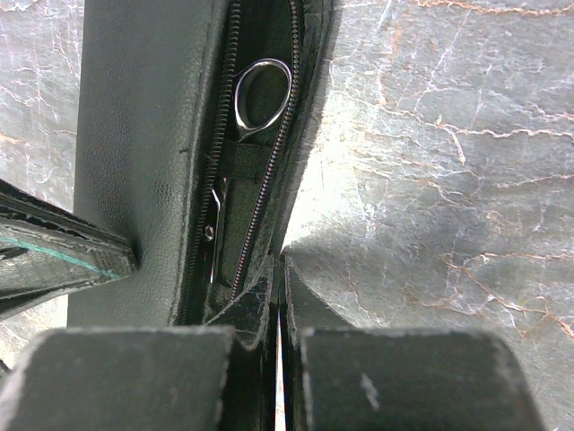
The spot at pixel (319, 278) is how far from the camera?
14.8 centimetres

How much greater is the camera distance to the spot at pixel (234, 74) than to the spot at pixel (571, 213)?
2.5 centimetres

Give me the direct distance from the spot at pixel (14, 127) to the spot at pixel (344, 47).
21.0 centimetres

Could you estimate how far the spot at pixel (344, 47) is from the camera?
12.7 centimetres

